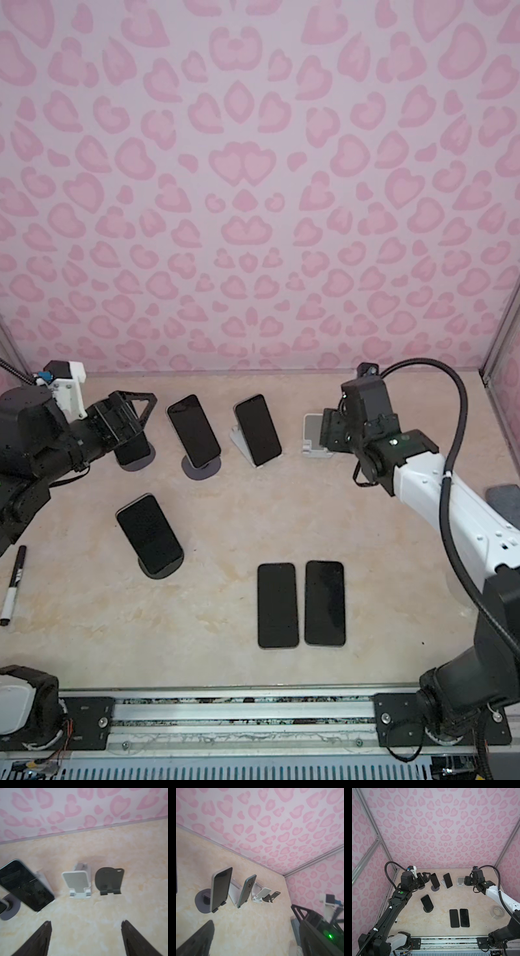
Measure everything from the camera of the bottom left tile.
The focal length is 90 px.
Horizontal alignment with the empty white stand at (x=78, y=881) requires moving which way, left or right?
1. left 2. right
1.
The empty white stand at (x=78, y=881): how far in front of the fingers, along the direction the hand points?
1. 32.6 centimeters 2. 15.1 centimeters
2.
